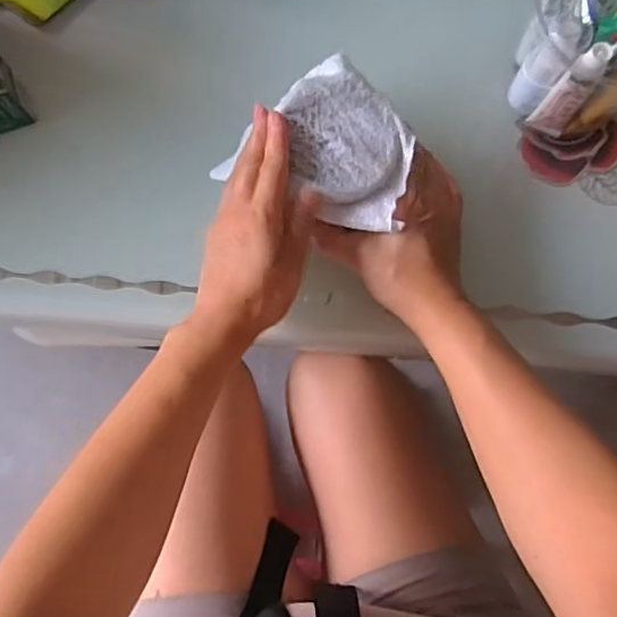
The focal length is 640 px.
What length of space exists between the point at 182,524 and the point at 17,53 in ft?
1.35

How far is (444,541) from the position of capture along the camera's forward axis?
0.49 metres

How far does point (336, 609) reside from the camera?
44.1 cm

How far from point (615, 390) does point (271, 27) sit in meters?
0.65

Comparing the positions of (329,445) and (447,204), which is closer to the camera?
(447,204)

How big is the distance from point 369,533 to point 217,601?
12.6cm

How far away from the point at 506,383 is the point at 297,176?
0.608 feet

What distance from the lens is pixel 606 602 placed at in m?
0.31

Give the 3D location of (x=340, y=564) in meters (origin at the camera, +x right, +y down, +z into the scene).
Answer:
(0.025, 0.204, 0.519)

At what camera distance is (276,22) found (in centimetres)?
60.4

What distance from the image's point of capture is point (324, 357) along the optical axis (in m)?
0.55

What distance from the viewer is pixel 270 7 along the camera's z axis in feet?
1.95

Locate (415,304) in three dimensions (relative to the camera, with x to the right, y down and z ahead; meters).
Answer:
(0.070, -0.003, 0.428)

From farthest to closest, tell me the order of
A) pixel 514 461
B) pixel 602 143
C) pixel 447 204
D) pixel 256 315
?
1. pixel 602 143
2. pixel 447 204
3. pixel 256 315
4. pixel 514 461

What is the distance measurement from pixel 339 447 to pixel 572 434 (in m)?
0.21

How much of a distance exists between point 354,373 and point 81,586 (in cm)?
28.3

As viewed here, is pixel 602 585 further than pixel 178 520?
No

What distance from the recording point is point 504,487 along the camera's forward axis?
371 mm

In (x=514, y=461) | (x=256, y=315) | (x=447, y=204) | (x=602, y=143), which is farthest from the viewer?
(x=602, y=143)

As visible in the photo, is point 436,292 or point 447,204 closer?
point 436,292

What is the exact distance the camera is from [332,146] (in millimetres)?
433

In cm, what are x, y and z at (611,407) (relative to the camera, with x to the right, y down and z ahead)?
(40.9, 13.3, 89.1)

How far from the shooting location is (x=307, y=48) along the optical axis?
636 millimetres
